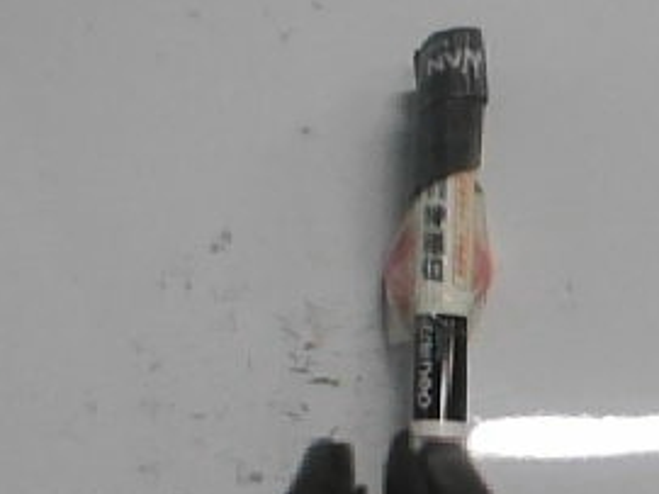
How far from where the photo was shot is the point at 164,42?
1.188ft

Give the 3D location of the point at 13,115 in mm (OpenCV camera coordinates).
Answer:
(-93, -39, 359)

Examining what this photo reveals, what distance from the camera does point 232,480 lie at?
33.5 cm

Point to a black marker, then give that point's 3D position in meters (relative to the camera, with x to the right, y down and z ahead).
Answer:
(443, 247), at (0.031, 0.000, 0.320)

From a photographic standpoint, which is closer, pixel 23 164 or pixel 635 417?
pixel 635 417

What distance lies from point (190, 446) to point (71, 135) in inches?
3.88

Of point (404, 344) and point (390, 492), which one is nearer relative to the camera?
point (390, 492)

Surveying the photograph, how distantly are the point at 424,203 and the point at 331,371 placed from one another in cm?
5.6

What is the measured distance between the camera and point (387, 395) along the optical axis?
33.8 cm

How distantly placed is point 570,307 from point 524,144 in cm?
5.1

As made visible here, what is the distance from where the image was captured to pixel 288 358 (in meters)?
0.341

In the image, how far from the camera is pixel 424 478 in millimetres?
113

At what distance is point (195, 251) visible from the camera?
1.144ft

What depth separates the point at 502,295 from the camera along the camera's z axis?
1.125 feet

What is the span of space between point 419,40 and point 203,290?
9.9cm

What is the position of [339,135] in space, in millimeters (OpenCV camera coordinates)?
(3, -33, 355)

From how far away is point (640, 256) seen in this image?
0.343 meters

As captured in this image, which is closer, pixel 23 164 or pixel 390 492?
pixel 390 492
